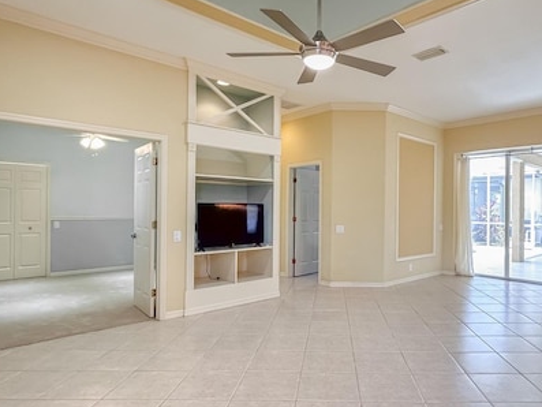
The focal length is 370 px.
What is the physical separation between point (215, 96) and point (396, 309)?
3804 mm

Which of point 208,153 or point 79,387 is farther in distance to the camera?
point 208,153

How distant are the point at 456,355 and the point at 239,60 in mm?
4114

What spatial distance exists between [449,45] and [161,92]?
11.1 ft

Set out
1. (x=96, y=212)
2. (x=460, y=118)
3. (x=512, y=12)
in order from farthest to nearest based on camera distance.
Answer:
(x=96, y=212), (x=460, y=118), (x=512, y=12)

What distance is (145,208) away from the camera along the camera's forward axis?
5.09 meters

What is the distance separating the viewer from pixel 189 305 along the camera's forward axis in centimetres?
490

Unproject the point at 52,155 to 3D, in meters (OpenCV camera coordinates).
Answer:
(-4.19, -0.96, 8.27)

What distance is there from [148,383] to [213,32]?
130 inches

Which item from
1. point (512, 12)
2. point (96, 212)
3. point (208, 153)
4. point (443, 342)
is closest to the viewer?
point (512, 12)

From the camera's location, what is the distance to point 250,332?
13.7 feet

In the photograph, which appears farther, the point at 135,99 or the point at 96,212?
the point at 96,212

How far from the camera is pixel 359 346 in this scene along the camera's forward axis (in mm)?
3615

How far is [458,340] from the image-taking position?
11.8ft

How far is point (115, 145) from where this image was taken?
346 inches

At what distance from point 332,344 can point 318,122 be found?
13.7 ft

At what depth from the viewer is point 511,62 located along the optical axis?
409 cm

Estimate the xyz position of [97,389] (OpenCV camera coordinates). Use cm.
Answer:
(-125, 139, 305)

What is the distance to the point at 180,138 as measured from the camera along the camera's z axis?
4.88m

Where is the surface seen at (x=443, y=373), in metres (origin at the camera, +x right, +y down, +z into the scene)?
(1.44, 1.42, 2.91)

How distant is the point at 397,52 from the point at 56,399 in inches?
173

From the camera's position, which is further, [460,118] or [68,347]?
[460,118]

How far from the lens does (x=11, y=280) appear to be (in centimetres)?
773
